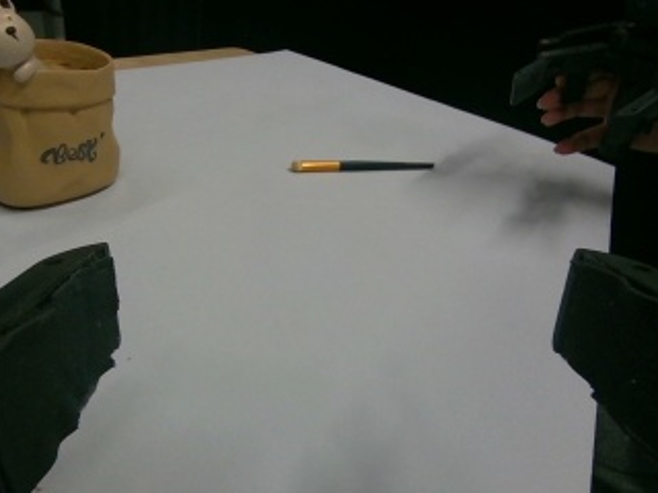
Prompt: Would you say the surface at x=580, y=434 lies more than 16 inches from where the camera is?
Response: No

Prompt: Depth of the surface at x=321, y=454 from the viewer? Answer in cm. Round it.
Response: I'd estimate 17 centimeters.

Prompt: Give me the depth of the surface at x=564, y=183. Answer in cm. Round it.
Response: Approximately 48 centimeters.

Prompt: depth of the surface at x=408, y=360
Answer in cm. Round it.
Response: 22 centimeters, roughly.

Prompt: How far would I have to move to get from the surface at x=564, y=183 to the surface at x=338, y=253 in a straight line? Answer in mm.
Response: Looks like 320 millimeters.

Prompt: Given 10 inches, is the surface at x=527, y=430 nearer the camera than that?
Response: Yes

